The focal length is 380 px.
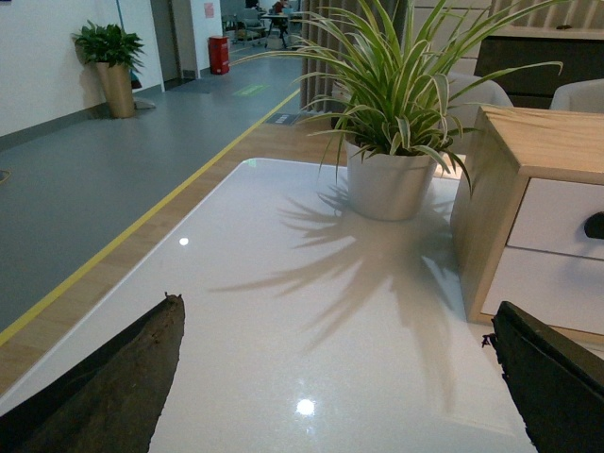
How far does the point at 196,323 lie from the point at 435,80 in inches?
15.82

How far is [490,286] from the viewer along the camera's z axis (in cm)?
43.8

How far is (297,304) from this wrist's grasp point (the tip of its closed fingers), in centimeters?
41.1

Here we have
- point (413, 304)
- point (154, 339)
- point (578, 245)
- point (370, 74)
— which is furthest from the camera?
point (370, 74)

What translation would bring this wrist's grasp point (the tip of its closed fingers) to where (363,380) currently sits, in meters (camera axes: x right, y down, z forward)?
(0.058, 0.139, 0.303)

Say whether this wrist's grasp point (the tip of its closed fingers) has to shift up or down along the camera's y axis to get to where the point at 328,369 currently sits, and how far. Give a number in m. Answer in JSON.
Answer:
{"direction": "down", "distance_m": 0.131}

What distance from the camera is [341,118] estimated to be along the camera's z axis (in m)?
0.66

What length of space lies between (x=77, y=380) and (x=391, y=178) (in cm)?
60.8

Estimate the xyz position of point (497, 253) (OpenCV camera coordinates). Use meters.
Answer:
(0.217, 0.024, 0.414)

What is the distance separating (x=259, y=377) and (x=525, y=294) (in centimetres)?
31.6

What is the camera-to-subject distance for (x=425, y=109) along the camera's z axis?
57.9 centimetres

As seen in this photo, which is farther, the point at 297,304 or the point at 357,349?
the point at 297,304

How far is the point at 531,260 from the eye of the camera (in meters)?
0.41

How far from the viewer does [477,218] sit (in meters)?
0.50

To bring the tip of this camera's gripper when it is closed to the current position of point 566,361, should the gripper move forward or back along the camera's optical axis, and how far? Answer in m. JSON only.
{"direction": "back", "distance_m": 0.027}

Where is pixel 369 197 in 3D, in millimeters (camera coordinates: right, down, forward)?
(122, -61, 676)

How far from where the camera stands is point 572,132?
464 millimetres

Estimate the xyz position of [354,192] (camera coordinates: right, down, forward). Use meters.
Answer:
(0.098, -0.074, 0.702)

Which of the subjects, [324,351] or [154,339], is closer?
[154,339]

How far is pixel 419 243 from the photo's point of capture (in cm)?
63.6

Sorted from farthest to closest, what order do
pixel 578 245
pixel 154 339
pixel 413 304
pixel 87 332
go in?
pixel 413 304, pixel 87 332, pixel 578 245, pixel 154 339

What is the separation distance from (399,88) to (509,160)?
0.762 ft

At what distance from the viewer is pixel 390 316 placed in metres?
0.49

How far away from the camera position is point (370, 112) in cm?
60.6

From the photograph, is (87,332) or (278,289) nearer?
(87,332)

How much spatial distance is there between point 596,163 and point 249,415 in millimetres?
424

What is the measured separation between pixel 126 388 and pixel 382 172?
1.952ft
